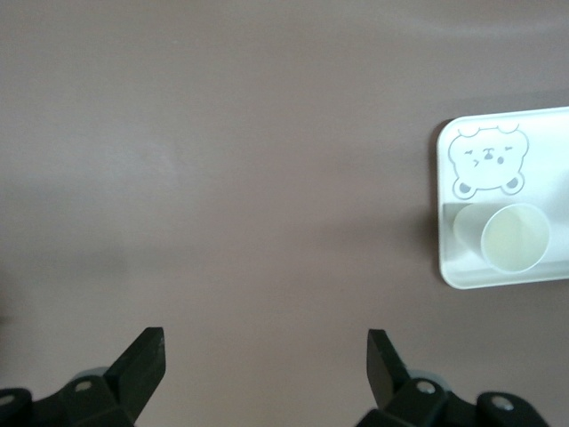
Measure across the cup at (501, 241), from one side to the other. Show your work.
Actual size ~ 7.3 cm
Edge pixels: (501, 205), (501, 271)
Apparent size = 271 - 205 = 66 px
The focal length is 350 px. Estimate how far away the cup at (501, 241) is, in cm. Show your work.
Depth = focal length * actual size / apparent size = 350 * 7.3 / 66 = 38.7 cm
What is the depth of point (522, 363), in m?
0.48
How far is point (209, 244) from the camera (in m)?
0.45
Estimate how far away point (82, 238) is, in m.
0.44
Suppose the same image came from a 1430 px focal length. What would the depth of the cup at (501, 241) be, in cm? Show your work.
Depth = focal length * actual size / apparent size = 1430 * 7.3 / 66 = 158.2 cm
